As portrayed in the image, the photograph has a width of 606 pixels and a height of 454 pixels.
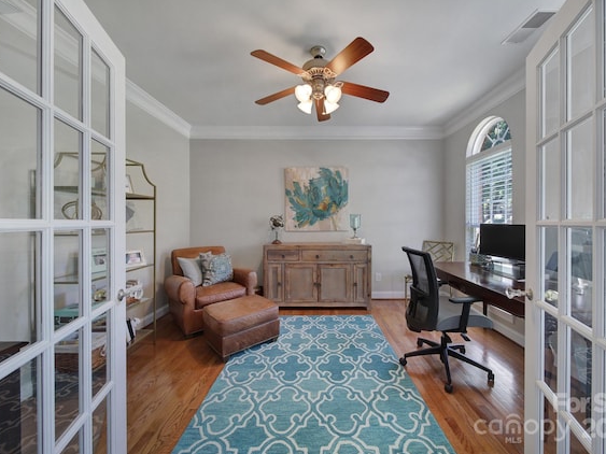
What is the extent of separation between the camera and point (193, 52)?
2.07 meters

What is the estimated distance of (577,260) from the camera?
77cm

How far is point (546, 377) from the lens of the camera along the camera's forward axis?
918 millimetres

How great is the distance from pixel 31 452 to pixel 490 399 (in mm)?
2284

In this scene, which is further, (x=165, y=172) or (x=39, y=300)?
(x=165, y=172)

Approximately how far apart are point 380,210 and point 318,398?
2691mm

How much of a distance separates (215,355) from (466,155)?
3.69 meters

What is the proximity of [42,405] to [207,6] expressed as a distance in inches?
82.3

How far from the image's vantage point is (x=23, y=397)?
74cm

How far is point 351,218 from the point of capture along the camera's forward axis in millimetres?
3607

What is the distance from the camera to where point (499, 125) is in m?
2.69

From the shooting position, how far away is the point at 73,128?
2.92ft

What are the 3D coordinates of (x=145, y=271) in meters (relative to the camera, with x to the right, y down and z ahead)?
(-1.71, 0.49, 2.87)

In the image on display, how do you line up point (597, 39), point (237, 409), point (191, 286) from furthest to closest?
point (191, 286) > point (237, 409) > point (597, 39)

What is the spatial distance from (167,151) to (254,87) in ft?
4.95

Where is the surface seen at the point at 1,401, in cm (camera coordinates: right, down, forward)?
(-74, 43, 67)

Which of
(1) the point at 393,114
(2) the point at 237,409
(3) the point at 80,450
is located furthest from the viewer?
(1) the point at 393,114

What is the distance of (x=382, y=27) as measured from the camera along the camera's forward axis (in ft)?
5.58

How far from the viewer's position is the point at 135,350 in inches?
96.6

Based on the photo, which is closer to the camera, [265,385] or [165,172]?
[265,385]

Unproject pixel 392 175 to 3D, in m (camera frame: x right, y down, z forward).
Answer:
(1.38, -0.78, 3.67)

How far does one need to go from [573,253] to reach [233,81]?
2.77 meters
